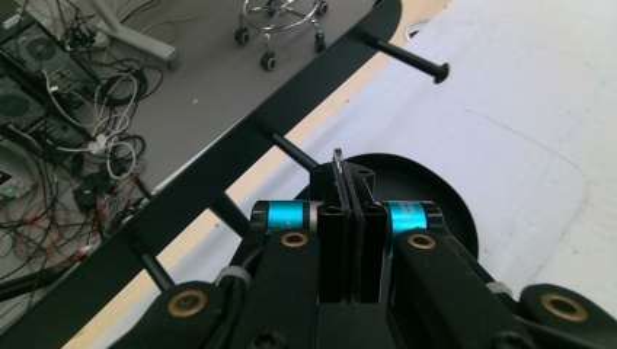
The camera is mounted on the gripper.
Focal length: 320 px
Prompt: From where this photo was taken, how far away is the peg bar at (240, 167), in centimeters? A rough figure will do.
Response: 13 cm

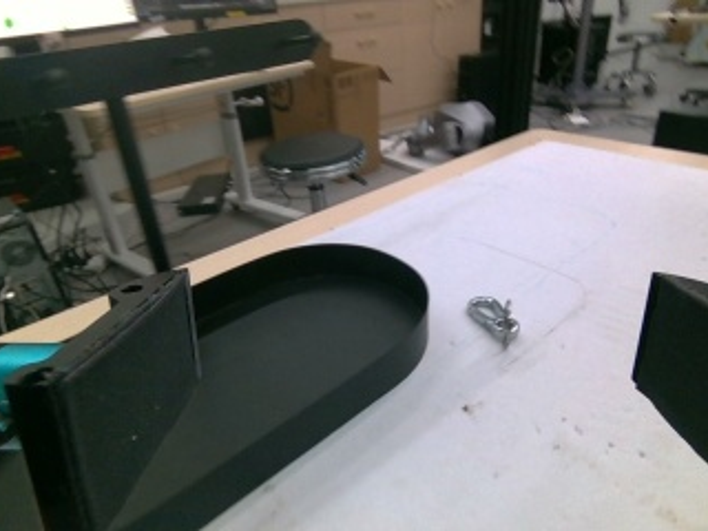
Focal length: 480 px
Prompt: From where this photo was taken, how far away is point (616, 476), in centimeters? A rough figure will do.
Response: 23 cm

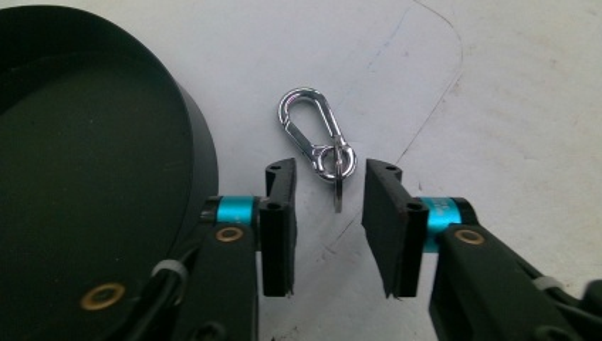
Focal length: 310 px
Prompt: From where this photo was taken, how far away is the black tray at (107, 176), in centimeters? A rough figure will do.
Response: 14 cm

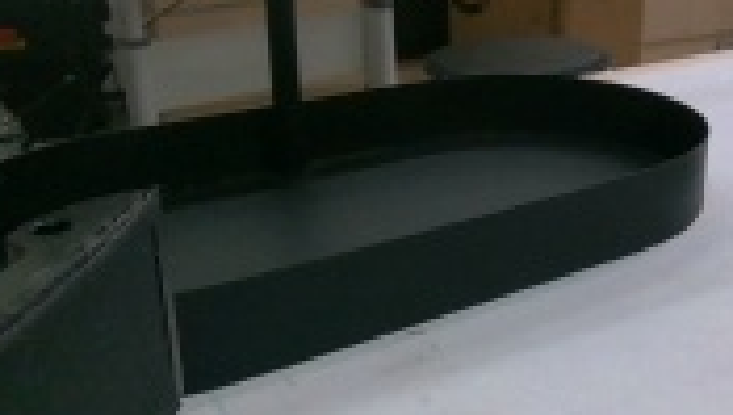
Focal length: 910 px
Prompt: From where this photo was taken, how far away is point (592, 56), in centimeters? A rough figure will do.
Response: 148 cm

